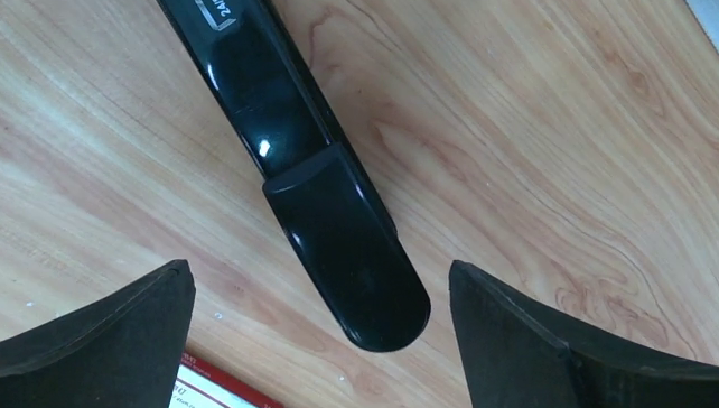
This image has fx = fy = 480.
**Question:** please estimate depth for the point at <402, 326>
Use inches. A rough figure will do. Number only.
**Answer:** 6

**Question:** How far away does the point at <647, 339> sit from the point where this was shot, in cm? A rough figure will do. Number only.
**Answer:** 27

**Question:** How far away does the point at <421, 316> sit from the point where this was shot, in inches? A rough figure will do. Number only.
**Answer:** 6

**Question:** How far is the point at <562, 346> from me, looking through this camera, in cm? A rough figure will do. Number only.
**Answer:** 8

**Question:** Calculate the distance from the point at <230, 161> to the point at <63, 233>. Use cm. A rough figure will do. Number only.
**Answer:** 7

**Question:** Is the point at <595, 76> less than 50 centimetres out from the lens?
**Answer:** yes

